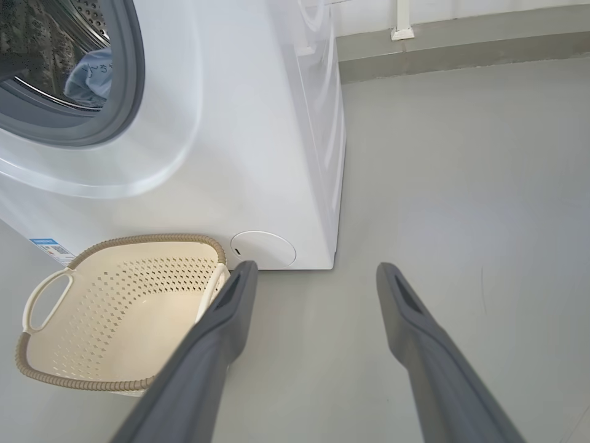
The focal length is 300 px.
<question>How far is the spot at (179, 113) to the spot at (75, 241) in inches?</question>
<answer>About 14.6 in</answer>
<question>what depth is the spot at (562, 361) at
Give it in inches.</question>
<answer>About 13.7 in</answer>
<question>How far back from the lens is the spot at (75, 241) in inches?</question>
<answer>About 21.4 in</answer>
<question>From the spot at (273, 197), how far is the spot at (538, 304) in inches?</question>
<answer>About 15.3 in</answer>
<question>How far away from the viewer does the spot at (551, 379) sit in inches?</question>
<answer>About 13.4 in</answer>
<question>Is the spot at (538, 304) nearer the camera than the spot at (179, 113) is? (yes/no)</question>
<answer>No</answer>
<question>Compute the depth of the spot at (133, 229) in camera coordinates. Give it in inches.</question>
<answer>About 19.3 in</answer>
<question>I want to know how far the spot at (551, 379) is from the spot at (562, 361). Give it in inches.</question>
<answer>About 1.1 in</answer>
